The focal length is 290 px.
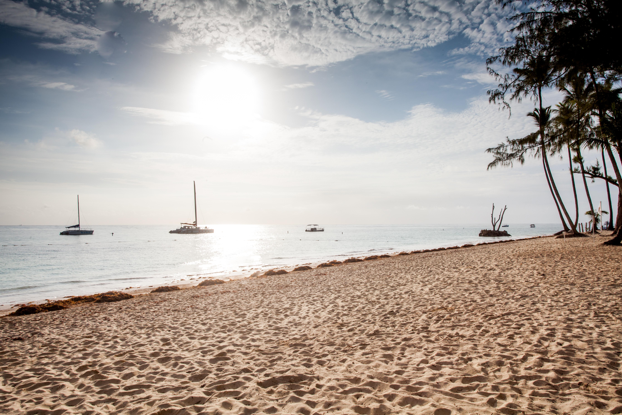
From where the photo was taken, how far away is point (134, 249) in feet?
144

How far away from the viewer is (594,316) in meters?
5.49

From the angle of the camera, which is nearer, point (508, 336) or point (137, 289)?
point (508, 336)

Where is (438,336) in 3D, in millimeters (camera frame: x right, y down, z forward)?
(2329, 2349, 5234)

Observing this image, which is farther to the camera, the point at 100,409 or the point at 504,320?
the point at 504,320

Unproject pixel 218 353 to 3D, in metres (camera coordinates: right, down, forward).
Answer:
(-1.65, 2.60, 5.11)

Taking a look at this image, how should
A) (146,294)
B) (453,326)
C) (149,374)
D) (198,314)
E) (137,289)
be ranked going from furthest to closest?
1. (137,289)
2. (146,294)
3. (198,314)
4. (453,326)
5. (149,374)

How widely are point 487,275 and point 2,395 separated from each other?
12.4m

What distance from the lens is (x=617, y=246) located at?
47.0 feet

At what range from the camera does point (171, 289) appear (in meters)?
13.4

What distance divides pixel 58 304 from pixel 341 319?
1016 cm

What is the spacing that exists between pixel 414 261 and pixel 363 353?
42.9 ft

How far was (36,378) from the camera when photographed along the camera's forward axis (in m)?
4.49

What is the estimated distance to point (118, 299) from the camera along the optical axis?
36.0 ft

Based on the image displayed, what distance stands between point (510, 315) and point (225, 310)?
709 cm

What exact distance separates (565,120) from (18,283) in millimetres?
34331

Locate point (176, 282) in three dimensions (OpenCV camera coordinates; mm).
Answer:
(-8347, 4661, 17875)

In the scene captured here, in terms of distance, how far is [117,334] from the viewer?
6594 mm

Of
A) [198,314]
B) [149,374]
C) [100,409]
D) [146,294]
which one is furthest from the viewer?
[146,294]

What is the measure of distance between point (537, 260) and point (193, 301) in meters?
14.2

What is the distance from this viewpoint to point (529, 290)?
7789 mm

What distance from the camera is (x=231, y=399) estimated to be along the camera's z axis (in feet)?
11.9

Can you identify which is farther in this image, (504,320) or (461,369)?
(504,320)
